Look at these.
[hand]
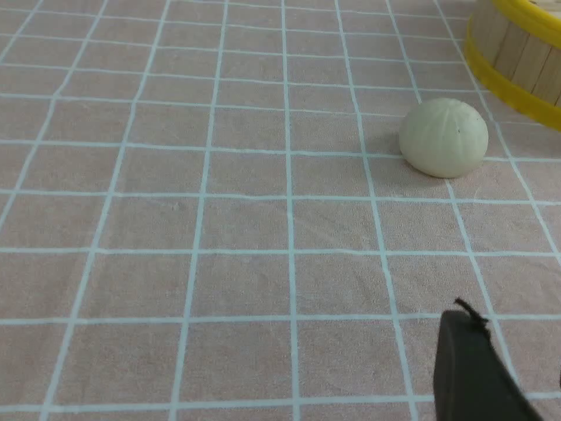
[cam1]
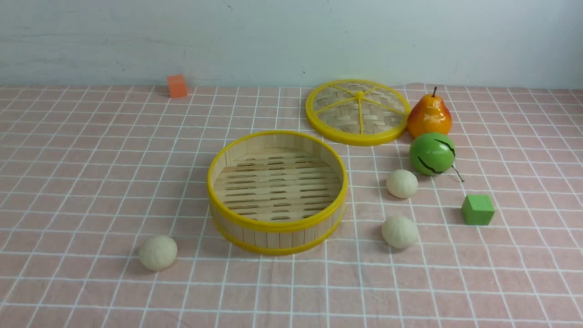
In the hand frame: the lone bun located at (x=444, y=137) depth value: 29.4 centimeters
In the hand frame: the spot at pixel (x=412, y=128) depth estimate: 30.7 centimeters
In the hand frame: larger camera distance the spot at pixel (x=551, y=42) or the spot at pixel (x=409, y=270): The spot at pixel (x=551, y=42)
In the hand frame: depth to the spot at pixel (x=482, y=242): 27.5 centimeters
